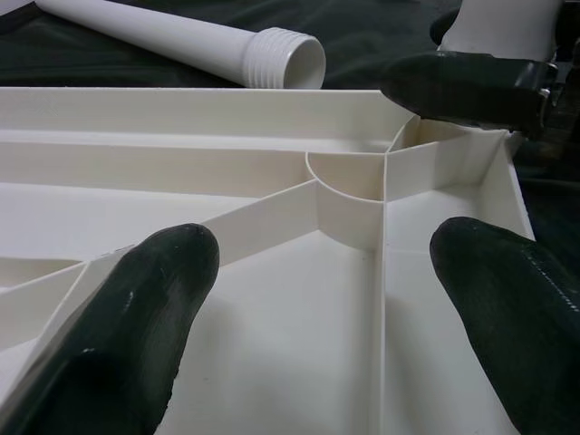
point <352, 126> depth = 20.0 centimeters.
point <512, 111> camera depth = 13.4 centimeters.
point <372, 209> distance to camera = 15.9 centimeters.
point <297, 133> range from camera = 20.8 centimeters.
range to point <286, 140> = 20.8 centimeters.
point <231, 169> minus point <514, 346> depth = 12.4 centimeters.
estimated 3D distance, point <231, 169> to point <352, 126> = 7.0 centimeters.
